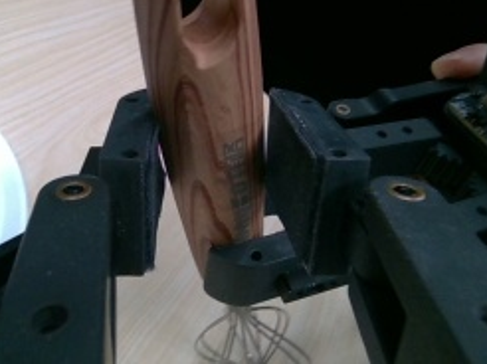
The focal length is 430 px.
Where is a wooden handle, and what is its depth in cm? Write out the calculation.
Location: (202, 62)
Opposite edges: (148, 82), (260, 68)
Size in the image = √((260 - 148)² + (82 - 68)²) = 113 px
True size ≈ 2.4 cm
Distance from the camera = focal length · true size / size in the image = 430 · 2.4 / 113 = 9.1 cm
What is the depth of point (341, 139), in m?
0.083
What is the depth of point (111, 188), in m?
0.079
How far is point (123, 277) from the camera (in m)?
0.260
